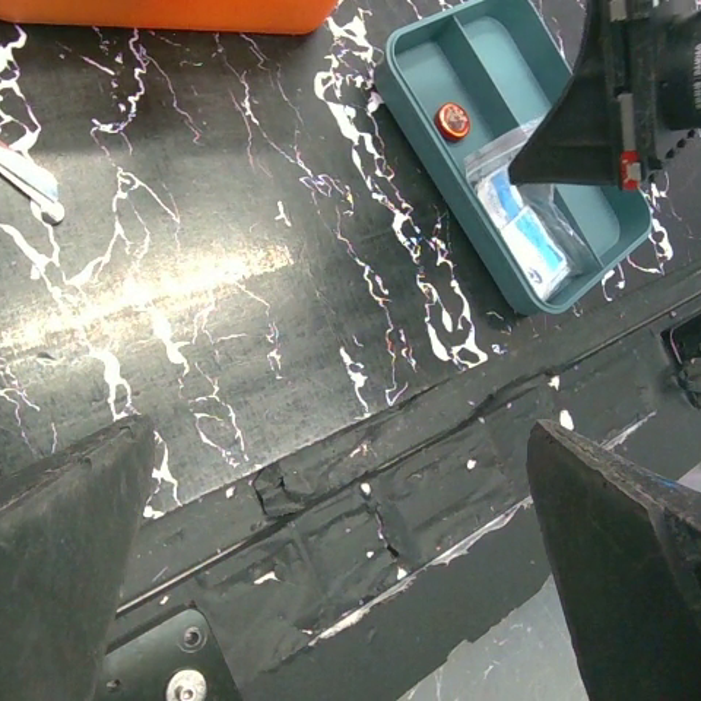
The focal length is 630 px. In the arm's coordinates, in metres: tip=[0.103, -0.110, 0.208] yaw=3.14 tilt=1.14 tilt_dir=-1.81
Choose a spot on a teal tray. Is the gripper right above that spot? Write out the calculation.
Teal tray: at (456, 57)
Going straight down, the gripper lands at: (168, 463)
Offset right in the picture ≈ 0.183 m
Offset up in the picture ≈ 0.289 m
Picture right, in the arm's axes = (cos(yaw), sin(yaw)) = (cos(3.14), sin(3.14)) = (-1.000, 0.002)
Picture up, in the arm's axes = (-sin(yaw), cos(yaw)) = (-0.002, -1.000)
Move = offset right × picture right + offset up × picture up = 0.183 × (-1.000, 0.002) + 0.289 × (-0.002, -1.000) = (-0.184, -0.289) m
Goal = tip + move = (0.103, -0.110) + (-0.184, -0.289) = (-0.081, -0.399) m
Length of the move = √((-0.184)² + (-0.289)²) = 0.343 m
Lined up (within 0.02 m)? 0.343 ≥ 0.02, so no
